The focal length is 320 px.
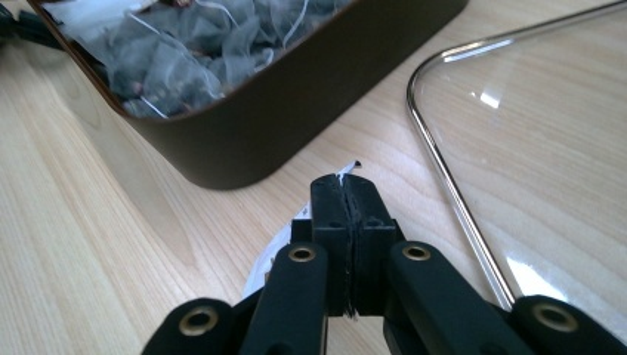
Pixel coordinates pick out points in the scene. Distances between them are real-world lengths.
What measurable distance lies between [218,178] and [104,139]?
0.116 meters

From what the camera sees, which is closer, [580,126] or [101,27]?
[580,126]

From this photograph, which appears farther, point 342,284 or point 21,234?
point 21,234

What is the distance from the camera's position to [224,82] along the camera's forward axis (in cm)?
14.6

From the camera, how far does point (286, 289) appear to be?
6.0 cm

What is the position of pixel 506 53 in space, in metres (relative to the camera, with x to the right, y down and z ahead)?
(0.120, -0.076, 0.197)

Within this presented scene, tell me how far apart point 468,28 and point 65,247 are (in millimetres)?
287

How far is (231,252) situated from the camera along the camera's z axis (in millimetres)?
165

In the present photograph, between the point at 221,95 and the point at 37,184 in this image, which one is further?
the point at 37,184

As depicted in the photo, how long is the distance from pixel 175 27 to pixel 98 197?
0.376ft

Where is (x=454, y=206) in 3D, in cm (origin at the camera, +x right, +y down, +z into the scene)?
(6.9, 1.4, 15.6)

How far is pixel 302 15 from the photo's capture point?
0.548ft

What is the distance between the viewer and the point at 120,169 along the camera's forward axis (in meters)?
0.209

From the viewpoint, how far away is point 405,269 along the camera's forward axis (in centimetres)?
6.6

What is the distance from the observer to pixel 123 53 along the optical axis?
169 millimetres

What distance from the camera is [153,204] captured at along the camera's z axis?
0.622 ft

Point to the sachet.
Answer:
[272,256]

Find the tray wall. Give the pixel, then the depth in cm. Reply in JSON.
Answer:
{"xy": [296, 126], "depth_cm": 17.1}

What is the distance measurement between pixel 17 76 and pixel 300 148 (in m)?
0.290
